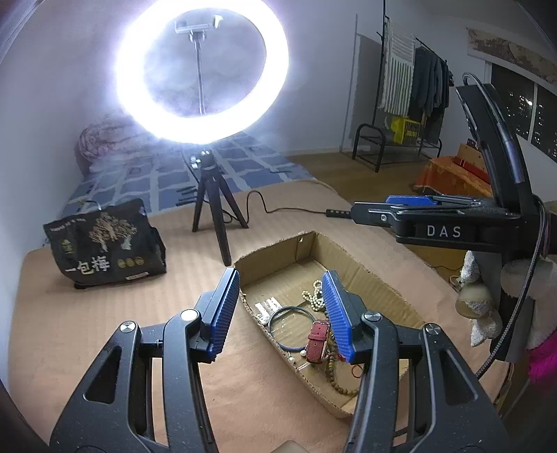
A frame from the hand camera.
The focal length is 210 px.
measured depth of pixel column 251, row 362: 24 centimeters
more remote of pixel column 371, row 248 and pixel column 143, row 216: pixel column 371, row 248
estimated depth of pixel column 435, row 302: 31 centimeters
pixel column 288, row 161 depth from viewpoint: 87 centimeters
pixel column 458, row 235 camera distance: 9 centimeters
